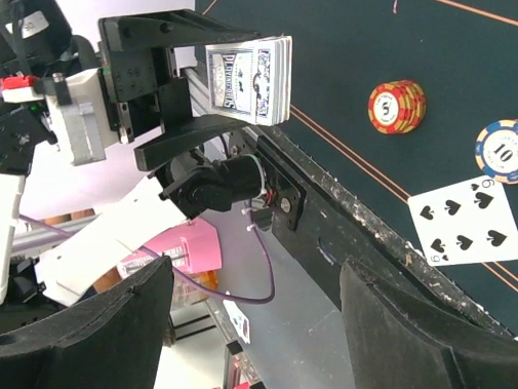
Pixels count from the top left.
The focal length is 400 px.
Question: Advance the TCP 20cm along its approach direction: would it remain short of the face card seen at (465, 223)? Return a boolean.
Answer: False

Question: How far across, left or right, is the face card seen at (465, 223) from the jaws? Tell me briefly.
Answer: 16.3cm to the right, more or less.

